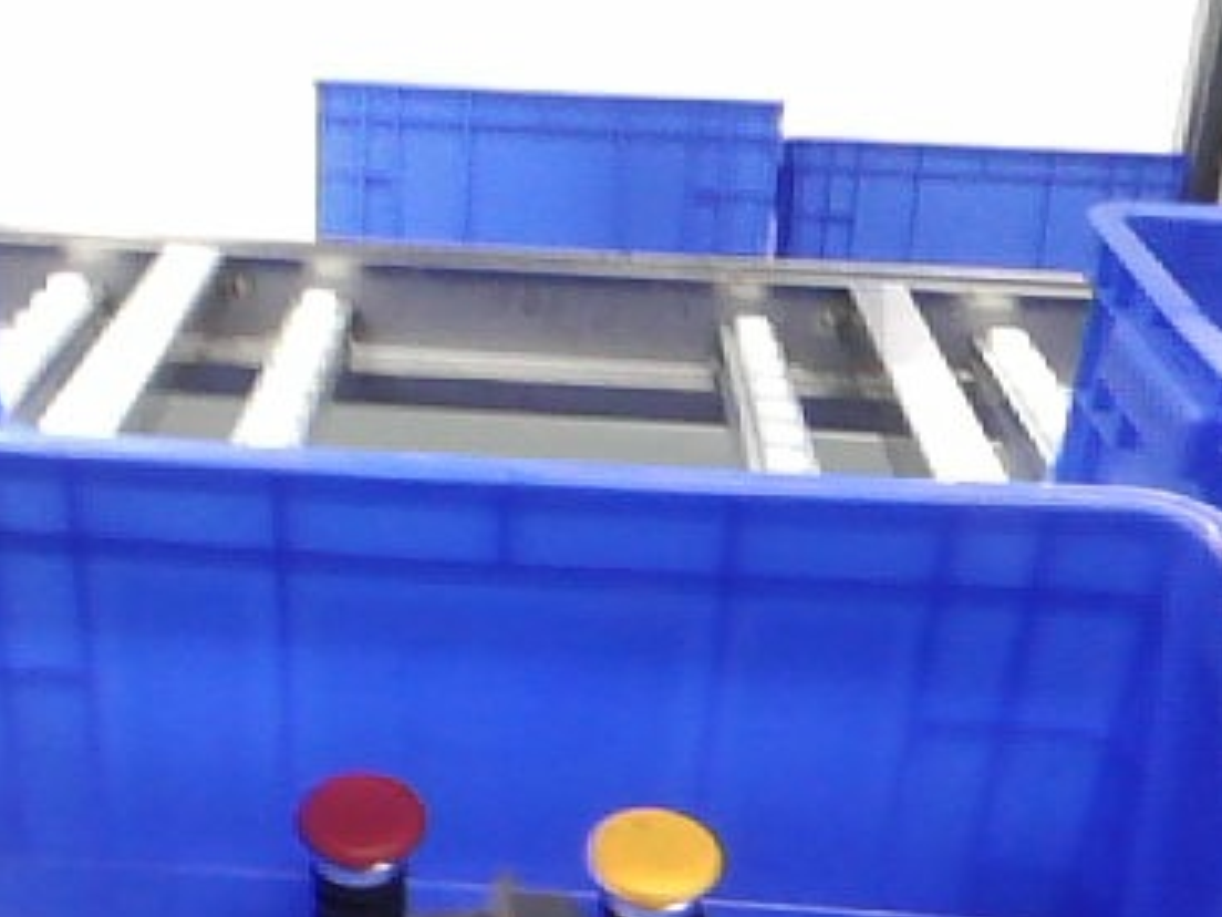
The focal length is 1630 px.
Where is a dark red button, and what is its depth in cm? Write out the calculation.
Position in the image: (363, 818)
Edges: (300, 818), (426, 818)
Apparent size = 426 - 300 = 126 px
True size ≈ 3.7 cm
Distance from the camera = focal length * true size / apparent size = 1630 * 3.7 / 126 = 47.9 cm
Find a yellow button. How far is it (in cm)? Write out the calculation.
Position in the image: (652, 852)
Edges: (589, 858), (722, 858)
Apparent size = 722 - 589 = 133 px
True size ≈ 3.8 cm
Distance from the camera = focal length * true size / apparent size = 1630 * 3.8 / 133 = 46.6 cm
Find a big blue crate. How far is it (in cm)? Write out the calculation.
Position in the image: (416, 161)
Edges: (320, 159), (774, 180)
Apparent size = sqrt((774 - 320)^2 + (180 - 159)^2) = 454 px
True size ≈ 42.2 cm
Distance from the camera = focal length * true size / apparent size = 1630 * 42.2 / 454 = 151.5 cm
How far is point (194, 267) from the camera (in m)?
1.139
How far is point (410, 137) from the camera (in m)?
1.513
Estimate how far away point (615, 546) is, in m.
0.502
